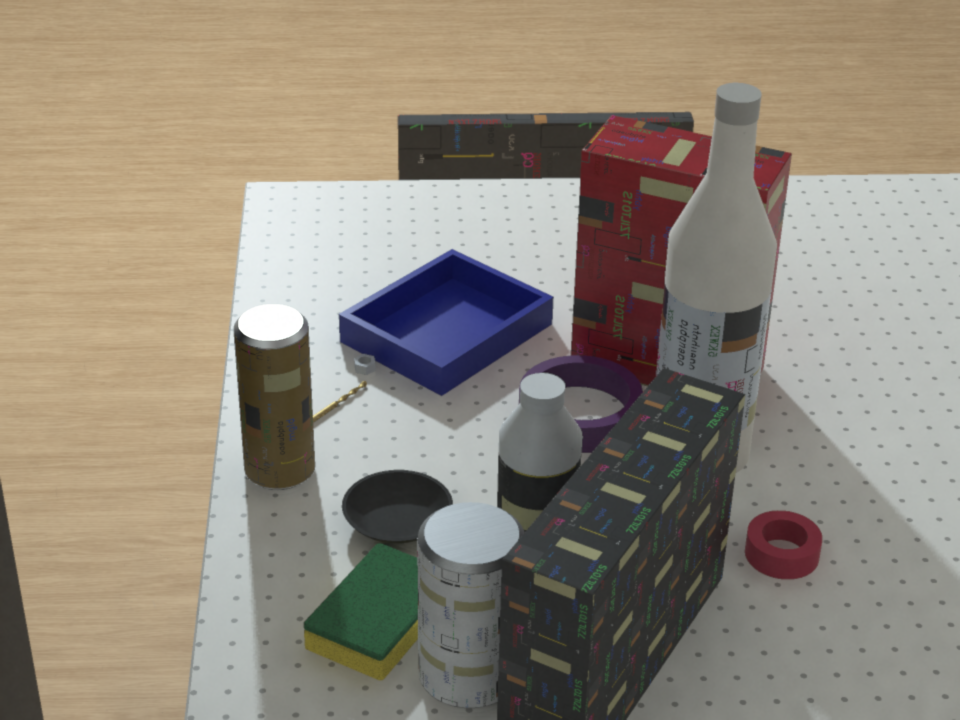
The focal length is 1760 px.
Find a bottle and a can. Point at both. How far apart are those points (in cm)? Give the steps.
Bottle: pixel (536, 449), depth ~ 117.9 cm
Can: pixel (462, 601), depth ~ 106.1 cm
Difference across the image ~ 9.9 cm
Depth difference = 117.9 - 106.1 = 11.8 cm
Distance = sqrt(difference across the image**2 + depth difference**2) = sqrt(9.9**2 + 11.8**2) = 15.4 cm
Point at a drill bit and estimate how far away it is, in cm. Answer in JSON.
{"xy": [336, 403], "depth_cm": 137.9}
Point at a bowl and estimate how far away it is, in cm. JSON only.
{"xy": [393, 504], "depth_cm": 127.8}
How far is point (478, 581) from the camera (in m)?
1.052
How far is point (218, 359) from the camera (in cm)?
288.9
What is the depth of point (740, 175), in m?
1.192
